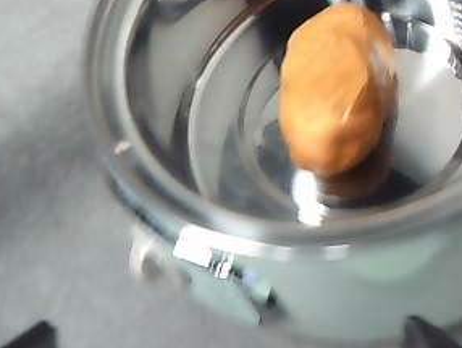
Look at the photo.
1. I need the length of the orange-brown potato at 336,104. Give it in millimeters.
86 millimeters.
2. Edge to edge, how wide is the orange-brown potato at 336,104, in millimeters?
58 millimeters.
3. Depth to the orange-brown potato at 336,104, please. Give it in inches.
13.6 inches.
